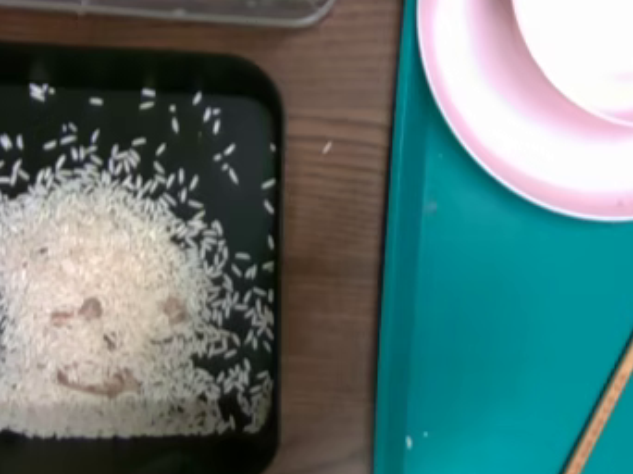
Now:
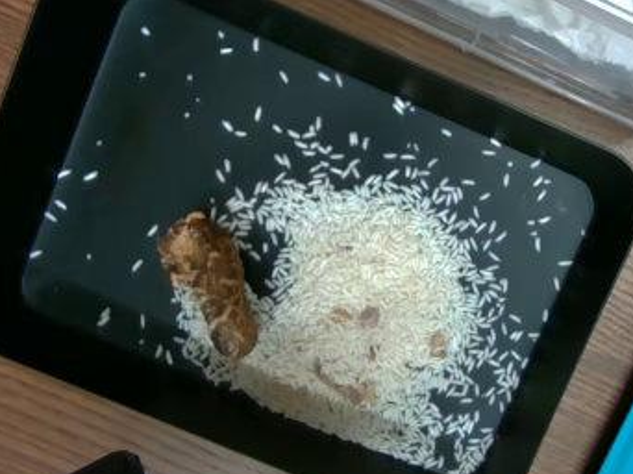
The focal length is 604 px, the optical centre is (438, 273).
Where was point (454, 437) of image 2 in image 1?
[234, 393]
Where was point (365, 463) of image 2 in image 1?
[158, 452]
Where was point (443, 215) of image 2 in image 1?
[128, 183]
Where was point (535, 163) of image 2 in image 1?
[197, 98]
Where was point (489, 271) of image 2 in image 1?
[197, 219]
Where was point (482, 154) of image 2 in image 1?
[141, 109]
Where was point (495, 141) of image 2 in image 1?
[148, 91]
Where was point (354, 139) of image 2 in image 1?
[7, 142]
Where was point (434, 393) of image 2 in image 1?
[195, 358]
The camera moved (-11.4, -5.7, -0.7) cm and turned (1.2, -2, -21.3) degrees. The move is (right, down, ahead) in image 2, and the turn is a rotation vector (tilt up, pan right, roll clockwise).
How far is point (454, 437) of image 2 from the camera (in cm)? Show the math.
Match in image 1: (234, 393)
Lens distortion: small
Without the rotation = (234, 393) rotated by (-1.2, 2, 21.3) degrees = (225, 327)
Parallax in x = 225 − 454 = -229 px
Pixels from centre = 225 − 438 = -213 px
Depth = (focal length × move right − pixels from centre × move ahead) ÷ parallax = (604 × (-11.4) − (-213) × (-0.7)) ÷ (-229) = (-6885.6 − 149.1) ÷ (-229) = -7034.7 ÷ (-229) = 30.7 cm
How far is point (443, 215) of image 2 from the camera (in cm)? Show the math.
Match in image 1: (128, 183)
Lens distortion: small
Without the rotation = (128, 183) rotated by (-1.2, 2, 21.3) degrees = (205, 97)
Parallax in x = 205 − 443 = -238 px
Pixels from centre = 205 − 438 = -233 px
Depth = (focal length × move right − pixels from centre × move ahead) ÷ parallax = (604 × (-11.4) − (-233) × (-0.7)) ÷ (-238) = (-6885.6 − 163.1) ÷ (-238) = -7048.7 ÷ (-238) = 29.6 cm
